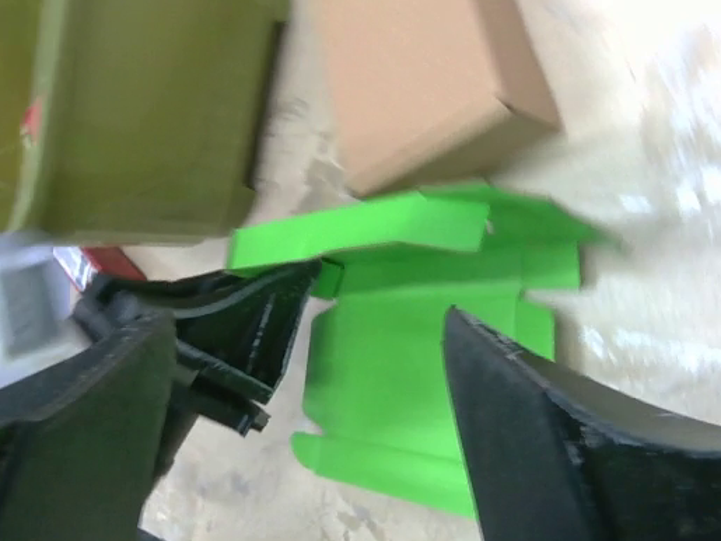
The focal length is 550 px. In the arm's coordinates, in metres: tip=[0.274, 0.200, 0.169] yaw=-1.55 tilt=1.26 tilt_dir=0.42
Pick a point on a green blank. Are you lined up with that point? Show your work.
Green blank: at (426, 331)
Going straight down, the gripper lands at: (563, 337)
Error right in the picture ≈ -0.070 m
Error up in the picture ≈ 0.005 m
Picture right, in the arm's axes = (cos(yaw), sin(yaw)) = (cos(-1.55), sin(-1.55)) = (0.021, -1.000)
Picture up, in the arm's axes = (-sin(yaw), cos(yaw)) = (1.000, 0.021)
Move = error right × picture right + error up × picture up = -0.070 × (0.021, -1.000) + 0.005 × (1.000, 0.021) = (0.004, 0.070) m
Target = tip + move = (0.274, 0.200) + (0.004, 0.070) = (0.278, 0.270) m
Distance to move = √(0.004² + 0.070²) = 0.070 m
Lined up (within 0.02 m)? 0.070 ≥ 0.02, so no
